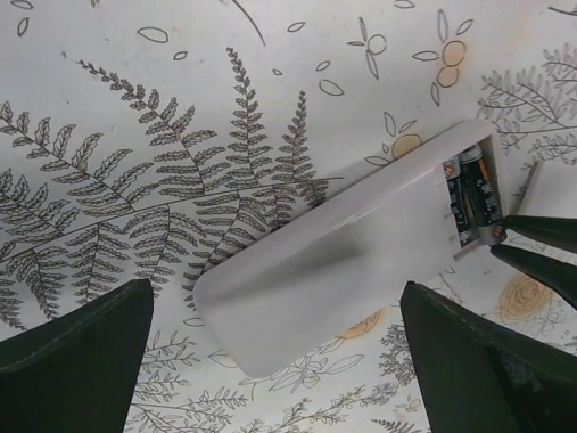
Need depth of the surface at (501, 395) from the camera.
8.0 centimetres.
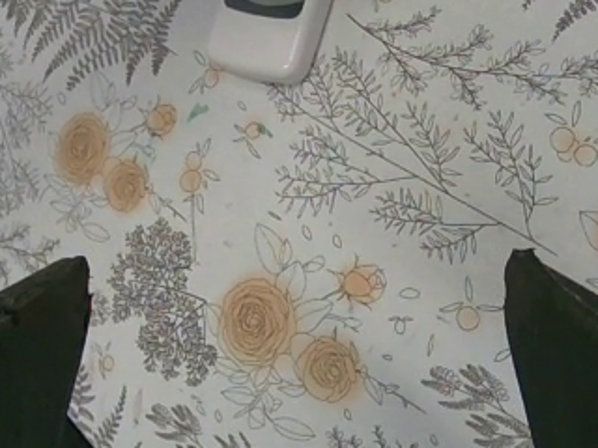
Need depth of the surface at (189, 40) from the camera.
37.0 centimetres.
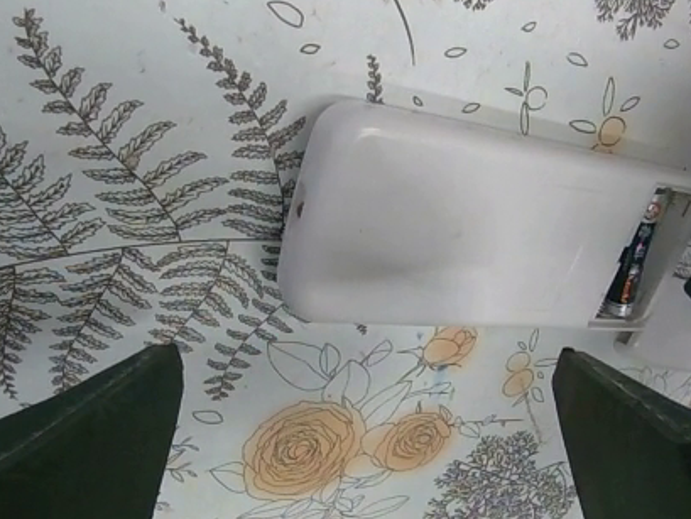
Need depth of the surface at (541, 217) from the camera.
17.4 centimetres.
